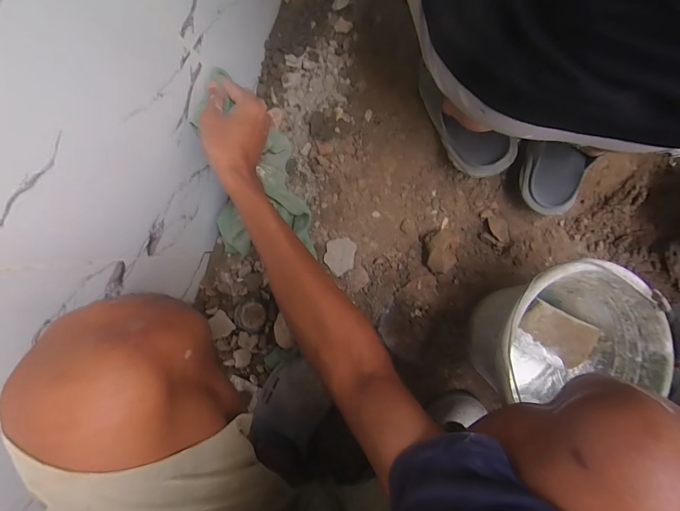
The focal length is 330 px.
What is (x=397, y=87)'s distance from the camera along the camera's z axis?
61.0 cm

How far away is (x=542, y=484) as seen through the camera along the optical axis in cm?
22.3

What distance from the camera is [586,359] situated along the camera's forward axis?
51.8 cm

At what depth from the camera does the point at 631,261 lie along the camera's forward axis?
0.577 m

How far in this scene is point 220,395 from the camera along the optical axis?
27.8 centimetres

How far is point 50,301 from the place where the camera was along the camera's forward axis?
1.004 ft

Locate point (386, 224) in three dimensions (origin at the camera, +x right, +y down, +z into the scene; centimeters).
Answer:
(8.6, -5.7, 60.7)

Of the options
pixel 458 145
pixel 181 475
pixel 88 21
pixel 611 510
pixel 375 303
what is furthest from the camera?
pixel 375 303

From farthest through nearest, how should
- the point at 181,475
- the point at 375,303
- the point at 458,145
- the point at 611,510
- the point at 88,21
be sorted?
1. the point at 375,303
2. the point at 458,145
3. the point at 88,21
4. the point at 181,475
5. the point at 611,510

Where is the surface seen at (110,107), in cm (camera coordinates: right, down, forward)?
(-20.9, -13.5, 30.3)

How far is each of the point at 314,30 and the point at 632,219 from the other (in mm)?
651

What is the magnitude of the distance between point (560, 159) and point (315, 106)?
42.5 centimetres

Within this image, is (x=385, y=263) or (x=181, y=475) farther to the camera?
(x=385, y=263)

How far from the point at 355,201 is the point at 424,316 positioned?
236 mm

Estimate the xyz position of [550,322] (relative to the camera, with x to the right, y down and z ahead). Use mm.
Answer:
(321, 101, 509)

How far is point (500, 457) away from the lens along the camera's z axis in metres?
0.241

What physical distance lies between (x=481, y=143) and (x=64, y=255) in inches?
21.66

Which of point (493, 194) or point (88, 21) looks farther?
point (493, 194)

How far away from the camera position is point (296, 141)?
594 millimetres

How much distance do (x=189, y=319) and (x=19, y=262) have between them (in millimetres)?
147

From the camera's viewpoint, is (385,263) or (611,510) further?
(385,263)

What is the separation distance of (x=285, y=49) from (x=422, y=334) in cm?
53.6

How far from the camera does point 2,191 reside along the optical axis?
0.239 metres
